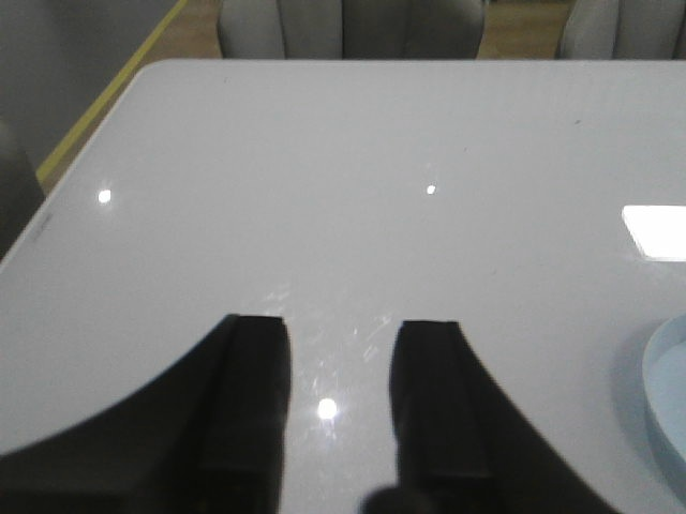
Point (106, 193) — depth?
Answer: approximately 23.2 in
I want to know how far point (518, 228) is from the camera.
Answer: approximately 20.9 in
Which one is farther, camera-wise: point (594, 178) or point (570, 106)?
Answer: point (570, 106)
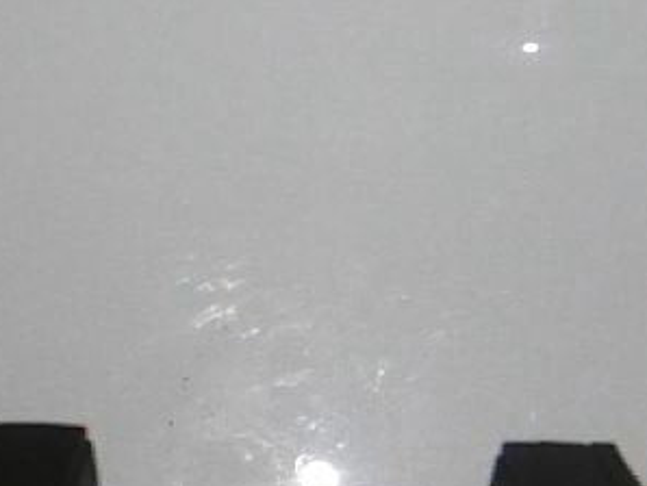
Point (324, 263) — depth?
Answer: approximately 18.1 in
I want to know how far point (129, 454) is from the camera.
Answer: approximately 15.6 in
Which one is farther, camera-wise: point (270, 172) or point (459, 402)?
Answer: point (270, 172)
